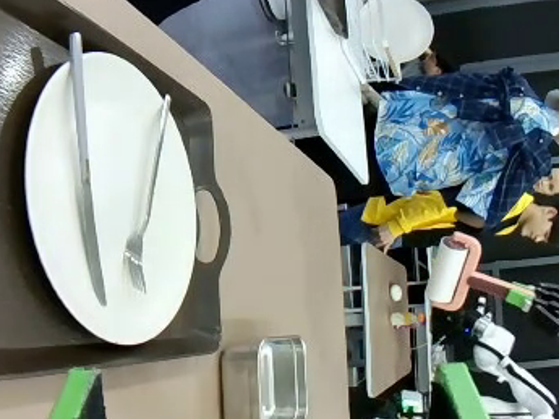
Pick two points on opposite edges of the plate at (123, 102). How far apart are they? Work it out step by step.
True span ≈ 24.7 cm
Edge pixels: (99, 54), (121, 343)
Apparent span = √((121 - 99)² + (343 - 54)²) = 290 px
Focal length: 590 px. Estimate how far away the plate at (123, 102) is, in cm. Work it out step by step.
Distance from the camera = focal length × true span / apparent span = 590 × 24.7 / 290 = 50.3 cm
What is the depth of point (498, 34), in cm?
479.1
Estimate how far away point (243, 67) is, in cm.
278.7
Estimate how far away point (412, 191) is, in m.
2.112
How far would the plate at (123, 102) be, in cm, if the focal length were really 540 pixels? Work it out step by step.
Distance from the camera = focal length × true span / apparent span = 540 × 24.7 / 290 = 46.0 cm
